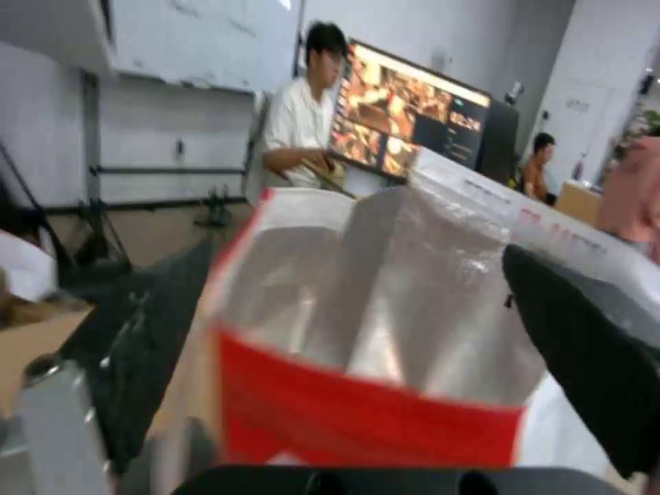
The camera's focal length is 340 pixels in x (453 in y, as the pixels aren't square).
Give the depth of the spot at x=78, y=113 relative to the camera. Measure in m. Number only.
2.146
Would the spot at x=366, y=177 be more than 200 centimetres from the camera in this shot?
no
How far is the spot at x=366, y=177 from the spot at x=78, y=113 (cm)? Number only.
198.4
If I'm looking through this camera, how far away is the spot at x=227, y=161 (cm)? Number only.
307.5
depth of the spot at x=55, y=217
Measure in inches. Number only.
87.7
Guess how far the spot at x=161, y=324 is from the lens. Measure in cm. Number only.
8.7
